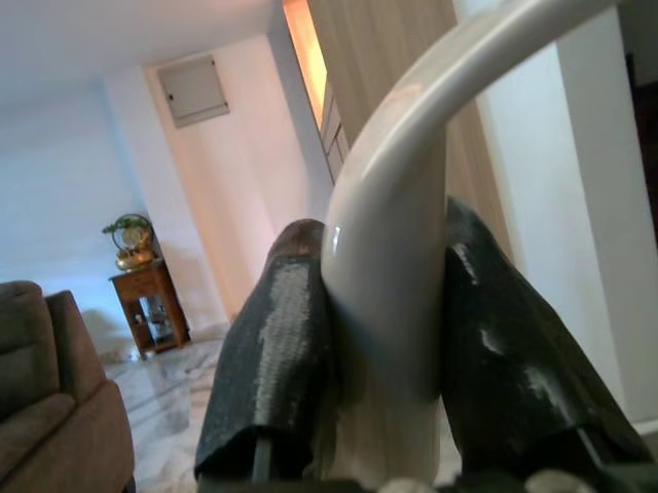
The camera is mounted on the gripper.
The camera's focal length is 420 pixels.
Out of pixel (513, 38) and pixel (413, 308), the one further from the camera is pixel (513, 38).
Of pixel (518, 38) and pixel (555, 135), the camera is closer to pixel (518, 38).
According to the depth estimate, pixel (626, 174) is 93.6 centimeters from the camera.
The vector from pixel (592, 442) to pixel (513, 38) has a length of 8.4 centimeters.
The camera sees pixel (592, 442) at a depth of 7.9 centimeters.
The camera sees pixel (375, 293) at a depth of 6.4 centimeters.
